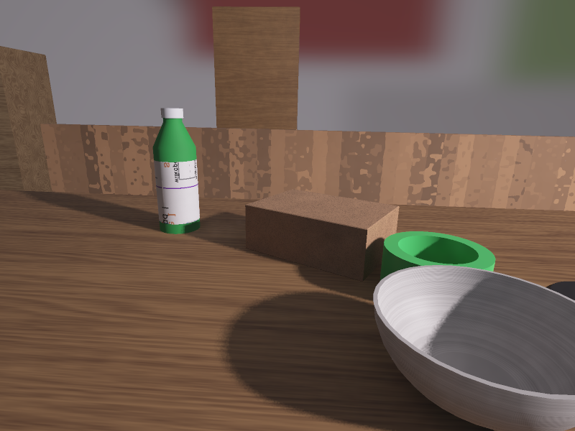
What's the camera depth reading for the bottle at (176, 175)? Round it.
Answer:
50 centimeters.
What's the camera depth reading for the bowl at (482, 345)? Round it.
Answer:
28 centimeters.
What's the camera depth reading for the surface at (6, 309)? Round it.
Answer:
33 centimeters.
